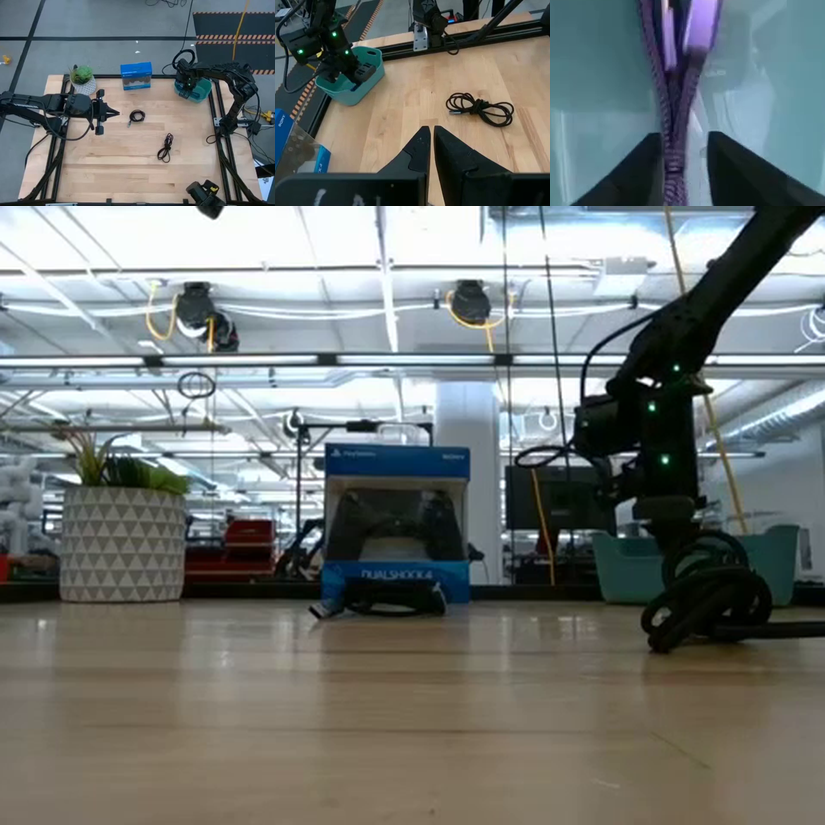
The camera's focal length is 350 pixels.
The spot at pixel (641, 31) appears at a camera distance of 0.111 m.
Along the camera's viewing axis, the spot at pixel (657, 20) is 0.108 m out.
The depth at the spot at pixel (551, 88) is 0.113 m.
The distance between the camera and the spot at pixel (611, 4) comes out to 0.108 m.
